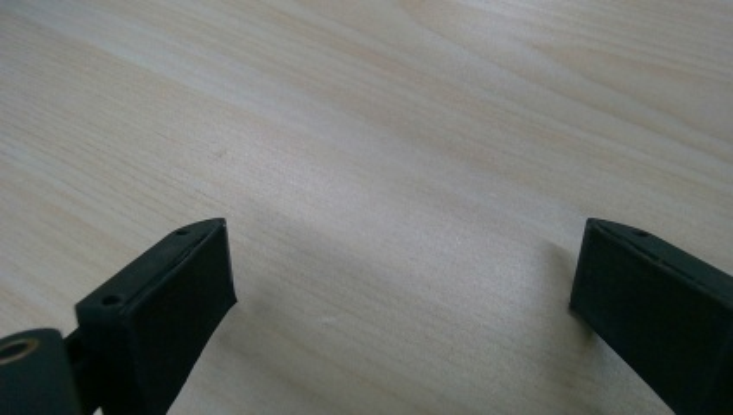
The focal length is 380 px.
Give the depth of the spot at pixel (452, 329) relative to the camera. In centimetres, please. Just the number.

9.8

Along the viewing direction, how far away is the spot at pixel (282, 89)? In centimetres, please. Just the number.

12.7

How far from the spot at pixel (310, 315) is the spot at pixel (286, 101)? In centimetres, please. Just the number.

7.0

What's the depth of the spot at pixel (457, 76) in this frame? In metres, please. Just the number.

0.123

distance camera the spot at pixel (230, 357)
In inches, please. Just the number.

3.9

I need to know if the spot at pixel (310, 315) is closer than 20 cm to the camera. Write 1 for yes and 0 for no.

1

